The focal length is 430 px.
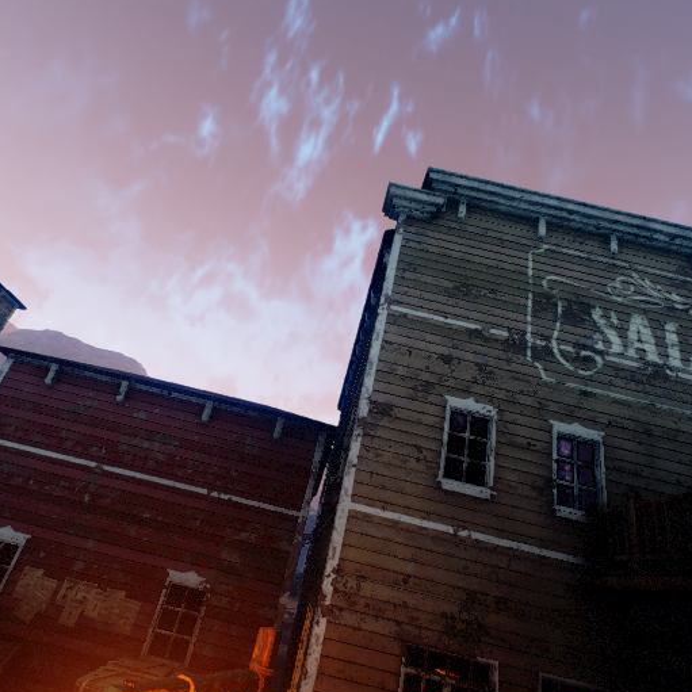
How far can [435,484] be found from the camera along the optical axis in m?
7.36

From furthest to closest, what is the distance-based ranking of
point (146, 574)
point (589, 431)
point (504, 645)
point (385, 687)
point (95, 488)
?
point (95, 488), point (146, 574), point (589, 431), point (504, 645), point (385, 687)

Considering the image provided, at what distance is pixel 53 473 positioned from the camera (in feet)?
30.8

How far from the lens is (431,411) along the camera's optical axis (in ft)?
26.2

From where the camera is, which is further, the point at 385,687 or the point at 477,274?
the point at 477,274

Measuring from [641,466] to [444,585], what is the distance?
4326 millimetres

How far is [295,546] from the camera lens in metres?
9.26

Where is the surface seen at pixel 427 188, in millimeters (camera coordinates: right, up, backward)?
(1957, 3796, -10737)

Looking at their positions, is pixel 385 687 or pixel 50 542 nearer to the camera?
pixel 385 687

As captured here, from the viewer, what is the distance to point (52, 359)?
10.4m

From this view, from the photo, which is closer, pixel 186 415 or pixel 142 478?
pixel 142 478

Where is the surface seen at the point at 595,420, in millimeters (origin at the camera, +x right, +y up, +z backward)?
(4696, -1420, -8256)

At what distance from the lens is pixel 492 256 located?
32.5 feet

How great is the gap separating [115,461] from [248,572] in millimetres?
3928

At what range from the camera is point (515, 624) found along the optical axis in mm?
6489

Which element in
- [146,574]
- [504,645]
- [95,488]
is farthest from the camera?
[95,488]

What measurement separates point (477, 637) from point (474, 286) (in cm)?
647

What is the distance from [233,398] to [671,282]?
11.0 metres

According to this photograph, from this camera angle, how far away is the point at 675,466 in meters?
8.01

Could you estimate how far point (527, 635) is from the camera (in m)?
6.44

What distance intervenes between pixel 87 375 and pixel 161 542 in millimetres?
4495

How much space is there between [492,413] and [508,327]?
79.7 inches

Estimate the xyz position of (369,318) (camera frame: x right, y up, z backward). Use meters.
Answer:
(0.66, 0.78, -12.79)
